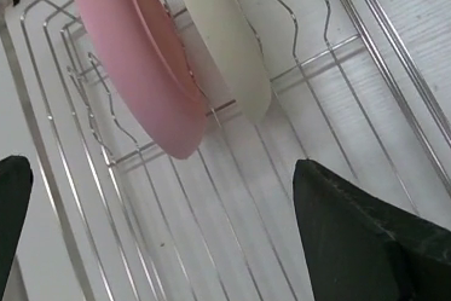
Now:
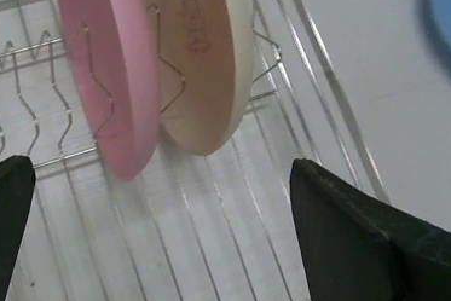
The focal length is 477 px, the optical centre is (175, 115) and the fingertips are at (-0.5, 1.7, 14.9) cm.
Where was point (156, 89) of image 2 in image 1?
[160, 83]
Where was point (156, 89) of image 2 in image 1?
[160, 83]
